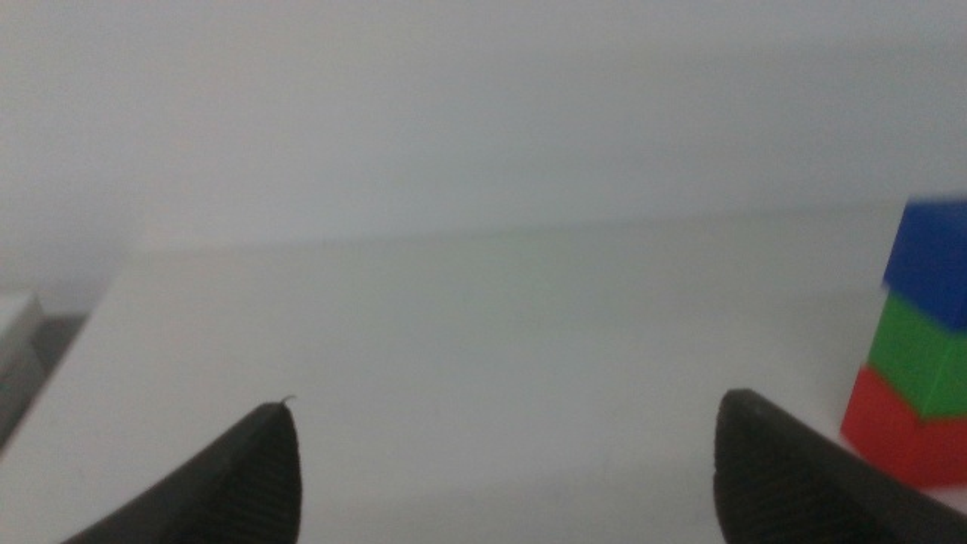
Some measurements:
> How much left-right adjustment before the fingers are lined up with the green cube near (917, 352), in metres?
right: 0.204
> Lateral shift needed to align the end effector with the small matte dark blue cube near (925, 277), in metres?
right: 0.201
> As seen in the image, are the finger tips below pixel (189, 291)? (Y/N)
Y.
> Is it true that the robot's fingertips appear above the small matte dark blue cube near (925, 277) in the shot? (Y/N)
N.
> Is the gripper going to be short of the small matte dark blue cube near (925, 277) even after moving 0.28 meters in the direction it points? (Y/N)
N.
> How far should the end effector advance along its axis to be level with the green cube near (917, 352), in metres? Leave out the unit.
0.189
